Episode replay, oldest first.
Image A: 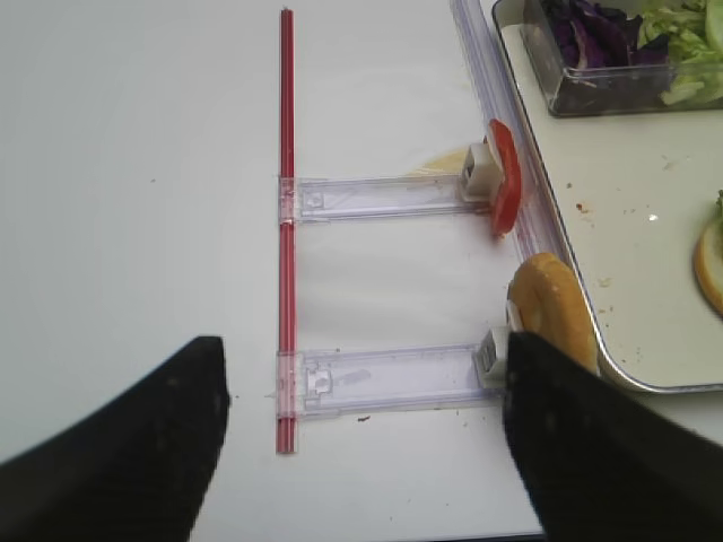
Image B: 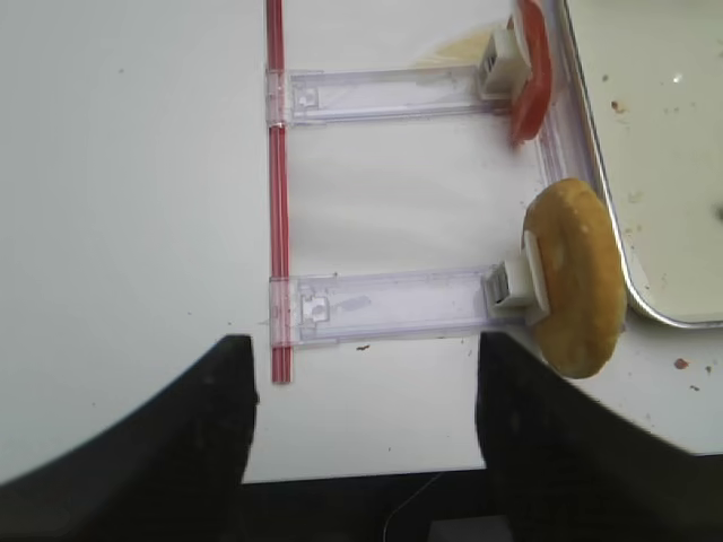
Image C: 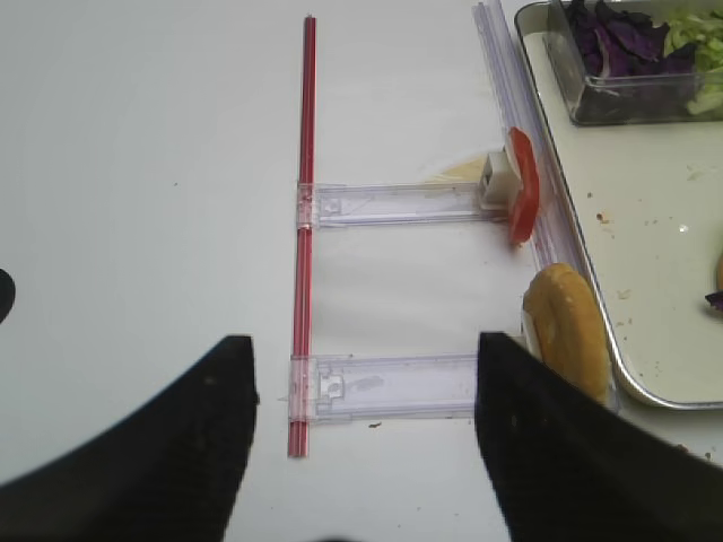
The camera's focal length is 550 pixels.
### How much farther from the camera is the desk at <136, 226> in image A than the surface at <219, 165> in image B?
5.5 centimetres

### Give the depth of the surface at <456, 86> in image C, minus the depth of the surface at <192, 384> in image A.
38.0 centimetres

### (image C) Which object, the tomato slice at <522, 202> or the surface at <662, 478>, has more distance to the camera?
the tomato slice at <522, 202>

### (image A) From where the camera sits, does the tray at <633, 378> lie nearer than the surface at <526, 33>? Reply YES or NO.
YES

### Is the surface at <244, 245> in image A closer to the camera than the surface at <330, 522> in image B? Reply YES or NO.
NO

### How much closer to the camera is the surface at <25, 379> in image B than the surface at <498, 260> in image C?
8.0 centimetres

